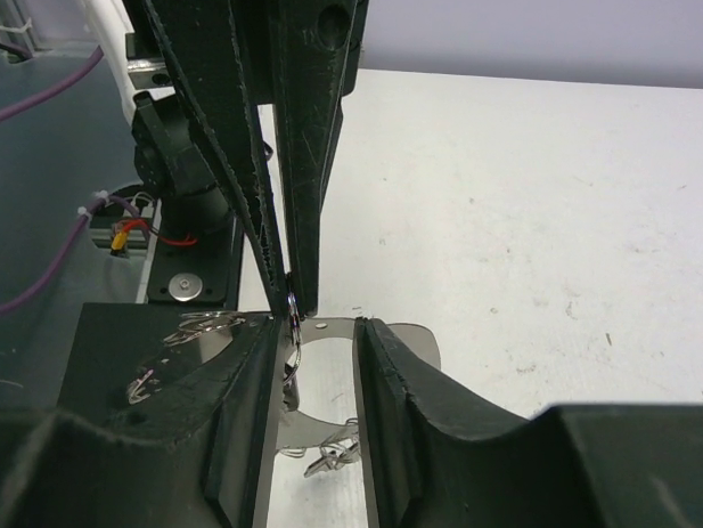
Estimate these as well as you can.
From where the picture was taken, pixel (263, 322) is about 5 in away.
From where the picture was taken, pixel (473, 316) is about 18 in away.
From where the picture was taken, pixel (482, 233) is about 21 in away.
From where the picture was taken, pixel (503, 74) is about 28 in away.
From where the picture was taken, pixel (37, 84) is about 22 in away.
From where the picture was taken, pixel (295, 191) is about 5 in away.
